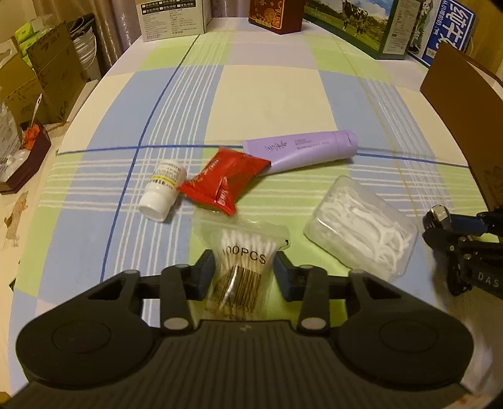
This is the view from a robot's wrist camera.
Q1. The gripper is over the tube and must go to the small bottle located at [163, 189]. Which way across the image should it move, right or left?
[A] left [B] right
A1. [A] left

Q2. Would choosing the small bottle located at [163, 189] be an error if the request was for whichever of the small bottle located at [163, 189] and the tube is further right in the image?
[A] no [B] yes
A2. [B] yes

